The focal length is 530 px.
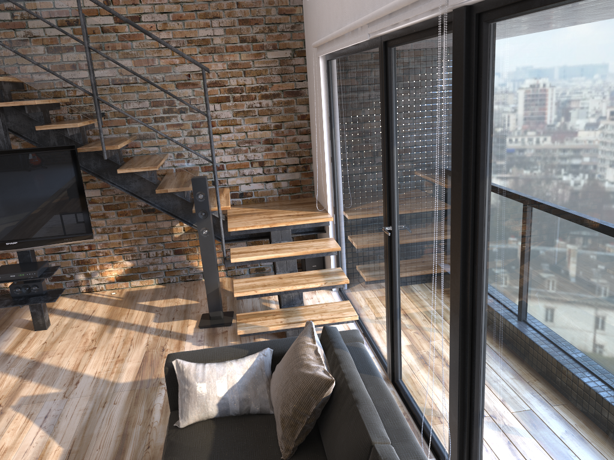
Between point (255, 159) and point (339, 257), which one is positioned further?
point (255, 159)

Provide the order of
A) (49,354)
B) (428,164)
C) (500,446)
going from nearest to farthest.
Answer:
(500,446), (428,164), (49,354)

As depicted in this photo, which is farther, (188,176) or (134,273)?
(134,273)

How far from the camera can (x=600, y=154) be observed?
4.23ft

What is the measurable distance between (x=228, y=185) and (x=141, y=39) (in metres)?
1.50

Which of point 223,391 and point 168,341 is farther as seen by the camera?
point 168,341

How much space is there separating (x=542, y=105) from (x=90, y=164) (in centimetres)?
389

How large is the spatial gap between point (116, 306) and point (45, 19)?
2.44m

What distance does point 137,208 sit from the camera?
5.10 m

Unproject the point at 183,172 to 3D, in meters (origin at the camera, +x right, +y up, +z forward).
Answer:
(-1.16, 0.61, 4.99)

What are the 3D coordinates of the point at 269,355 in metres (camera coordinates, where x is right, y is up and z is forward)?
(-0.18, -0.57, 2.57)

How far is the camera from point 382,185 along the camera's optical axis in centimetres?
306

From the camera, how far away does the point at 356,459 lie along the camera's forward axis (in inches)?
71.6

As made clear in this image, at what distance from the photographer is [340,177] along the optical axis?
430 centimetres

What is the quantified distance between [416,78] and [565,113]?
114 centimetres

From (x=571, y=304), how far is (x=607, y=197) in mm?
338

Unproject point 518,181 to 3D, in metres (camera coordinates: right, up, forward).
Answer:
(0.67, 0.18, 1.67)

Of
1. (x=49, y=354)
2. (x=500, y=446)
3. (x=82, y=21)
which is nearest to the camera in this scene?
(x=500, y=446)

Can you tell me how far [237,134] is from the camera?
505 cm

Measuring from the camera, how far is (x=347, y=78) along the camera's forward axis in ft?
12.2

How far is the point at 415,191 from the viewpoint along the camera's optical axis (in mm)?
2624

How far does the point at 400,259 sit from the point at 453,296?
2.79 ft

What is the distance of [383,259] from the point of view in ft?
10.8
